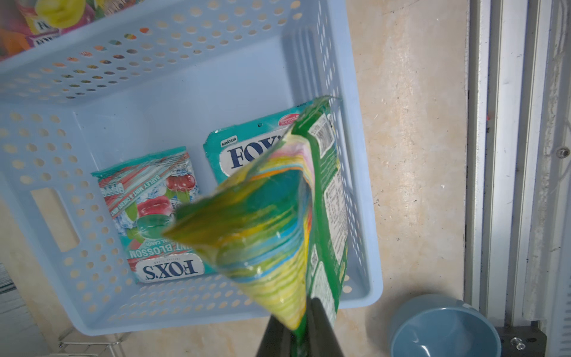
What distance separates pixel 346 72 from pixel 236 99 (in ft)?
0.432

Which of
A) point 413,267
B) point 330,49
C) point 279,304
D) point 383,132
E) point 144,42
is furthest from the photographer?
point 413,267

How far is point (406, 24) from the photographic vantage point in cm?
19.2

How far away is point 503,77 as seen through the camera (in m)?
0.193

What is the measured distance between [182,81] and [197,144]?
0.065m

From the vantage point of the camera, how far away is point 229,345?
1.024ft

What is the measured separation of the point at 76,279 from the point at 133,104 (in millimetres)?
195

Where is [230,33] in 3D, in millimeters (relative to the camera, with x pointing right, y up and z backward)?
(-56, 132, -181)

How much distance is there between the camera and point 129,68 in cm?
19.1

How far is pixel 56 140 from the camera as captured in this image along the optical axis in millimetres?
226

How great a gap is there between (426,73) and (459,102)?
1.75 inches

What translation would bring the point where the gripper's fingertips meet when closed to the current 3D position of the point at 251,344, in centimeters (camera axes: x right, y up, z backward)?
(-6.3, -17.3, -21.2)

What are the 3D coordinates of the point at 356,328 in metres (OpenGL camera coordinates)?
(0.089, -0.182, -0.280)

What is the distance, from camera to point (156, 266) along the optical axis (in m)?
0.257

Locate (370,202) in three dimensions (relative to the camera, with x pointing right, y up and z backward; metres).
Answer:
(0.060, -0.010, -0.155)

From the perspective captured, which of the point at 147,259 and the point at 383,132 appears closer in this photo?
the point at 383,132

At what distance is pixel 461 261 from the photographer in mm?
242

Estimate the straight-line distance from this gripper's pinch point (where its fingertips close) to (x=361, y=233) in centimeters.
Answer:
9.1

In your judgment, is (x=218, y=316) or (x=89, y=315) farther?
(x=89, y=315)

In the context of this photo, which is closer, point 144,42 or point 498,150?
point 144,42

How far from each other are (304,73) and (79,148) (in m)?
0.283

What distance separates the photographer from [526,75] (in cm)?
19.0

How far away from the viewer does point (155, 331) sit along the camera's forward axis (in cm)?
32.0

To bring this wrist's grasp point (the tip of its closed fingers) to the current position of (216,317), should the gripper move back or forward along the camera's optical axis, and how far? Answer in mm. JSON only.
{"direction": "forward", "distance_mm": 103}

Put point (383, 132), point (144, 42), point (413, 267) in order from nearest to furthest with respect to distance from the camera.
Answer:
point (144, 42)
point (383, 132)
point (413, 267)

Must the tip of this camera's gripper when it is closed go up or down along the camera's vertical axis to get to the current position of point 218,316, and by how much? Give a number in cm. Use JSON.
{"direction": "down", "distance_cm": 6.8}

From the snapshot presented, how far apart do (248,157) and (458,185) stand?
0.234 metres
